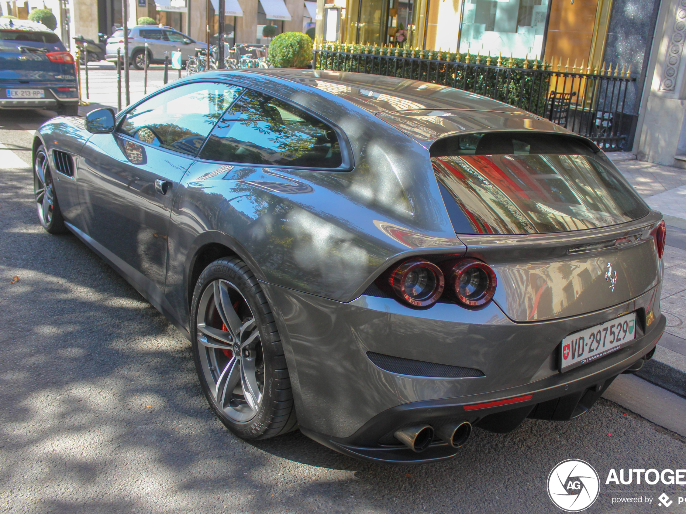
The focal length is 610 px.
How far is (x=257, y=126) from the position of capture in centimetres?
295

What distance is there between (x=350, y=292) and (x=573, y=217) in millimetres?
950

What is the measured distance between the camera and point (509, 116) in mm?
2811

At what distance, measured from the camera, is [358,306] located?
6.87ft

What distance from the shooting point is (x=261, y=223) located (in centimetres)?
246

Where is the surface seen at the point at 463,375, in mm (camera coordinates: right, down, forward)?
(411, 404, 2084)

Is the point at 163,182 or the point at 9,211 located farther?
the point at 9,211

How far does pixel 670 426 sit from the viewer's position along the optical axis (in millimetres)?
3039

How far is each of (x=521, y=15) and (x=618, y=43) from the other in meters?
3.37

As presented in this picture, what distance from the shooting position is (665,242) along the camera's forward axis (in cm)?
577

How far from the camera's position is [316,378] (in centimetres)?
227

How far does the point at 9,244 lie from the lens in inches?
195

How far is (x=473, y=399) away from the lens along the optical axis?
2.09m

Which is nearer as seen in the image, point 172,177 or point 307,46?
point 172,177

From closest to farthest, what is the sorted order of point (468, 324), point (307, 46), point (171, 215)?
point (468, 324), point (171, 215), point (307, 46)

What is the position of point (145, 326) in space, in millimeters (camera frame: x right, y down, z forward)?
(-1199, 423, 3750)

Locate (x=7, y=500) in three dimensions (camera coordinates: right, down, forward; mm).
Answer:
(-1235, 898, 2286)

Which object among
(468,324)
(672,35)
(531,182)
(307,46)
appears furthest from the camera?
(307,46)

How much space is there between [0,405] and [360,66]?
9746 mm

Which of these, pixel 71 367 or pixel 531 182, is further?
pixel 71 367

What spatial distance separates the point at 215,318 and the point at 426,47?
566 inches

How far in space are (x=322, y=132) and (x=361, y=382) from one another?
110 cm

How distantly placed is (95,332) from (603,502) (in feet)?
9.23
